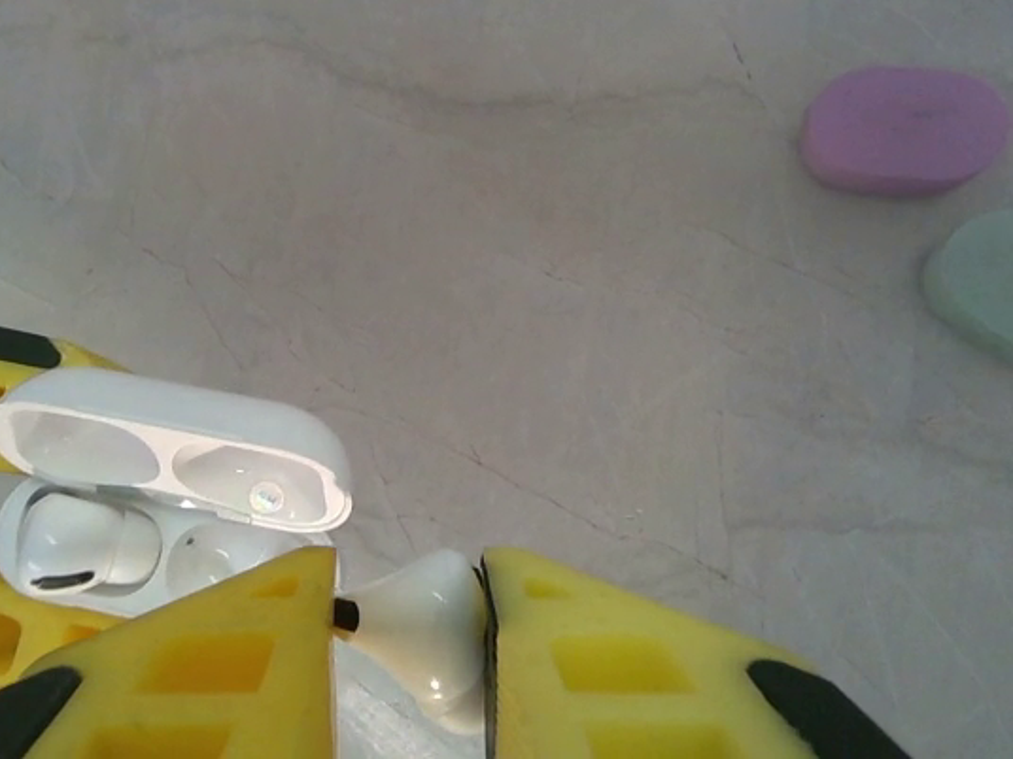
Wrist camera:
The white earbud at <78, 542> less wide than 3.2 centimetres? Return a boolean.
true
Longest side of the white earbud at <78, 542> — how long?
Measured end to end, the white earbud at <78, 542> is approximately 2.1 centimetres.
